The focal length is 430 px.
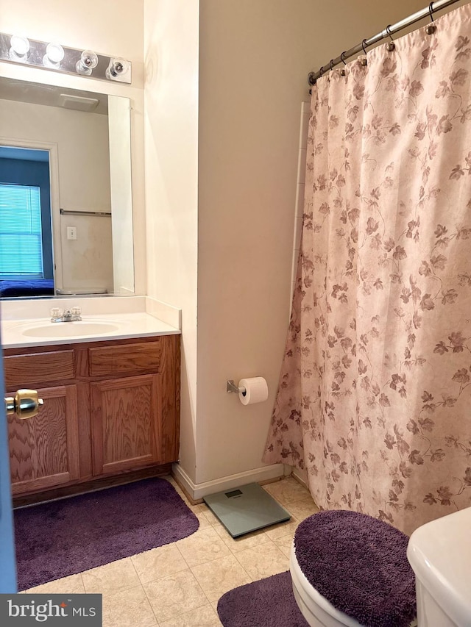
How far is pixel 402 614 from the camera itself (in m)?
1.01

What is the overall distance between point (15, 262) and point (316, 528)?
1.84 meters

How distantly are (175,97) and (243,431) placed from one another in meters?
1.61

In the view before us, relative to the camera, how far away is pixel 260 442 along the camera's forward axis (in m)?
2.20

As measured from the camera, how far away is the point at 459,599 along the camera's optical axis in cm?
79

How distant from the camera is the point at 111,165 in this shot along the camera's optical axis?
2.35m

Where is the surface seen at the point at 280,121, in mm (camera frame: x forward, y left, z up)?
(1949, -201, 865)

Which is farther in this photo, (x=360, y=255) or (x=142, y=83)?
(x=142, y=83)

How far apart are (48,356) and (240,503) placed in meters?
1.11

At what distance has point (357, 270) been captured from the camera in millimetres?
1690

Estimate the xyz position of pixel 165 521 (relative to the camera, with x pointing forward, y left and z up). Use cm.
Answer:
(193, 31, -93)

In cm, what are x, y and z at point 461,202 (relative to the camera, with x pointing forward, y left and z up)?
(130, -68, 33)

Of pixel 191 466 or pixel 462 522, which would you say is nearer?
pixel 462 522

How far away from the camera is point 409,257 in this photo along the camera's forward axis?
4.82ft

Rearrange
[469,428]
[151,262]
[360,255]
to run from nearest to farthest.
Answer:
[469,428]
[360,255]
[151,262]

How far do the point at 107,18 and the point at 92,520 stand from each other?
243 centimetres

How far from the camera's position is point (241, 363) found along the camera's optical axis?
207cm

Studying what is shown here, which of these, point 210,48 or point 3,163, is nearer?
point 210,48

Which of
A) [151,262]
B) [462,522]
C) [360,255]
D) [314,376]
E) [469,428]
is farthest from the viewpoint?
[151,262]

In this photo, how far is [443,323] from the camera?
1379mm

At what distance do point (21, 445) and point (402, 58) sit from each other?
6.88ft

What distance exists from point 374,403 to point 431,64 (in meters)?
1.16

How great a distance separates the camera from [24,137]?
2119 millimetres
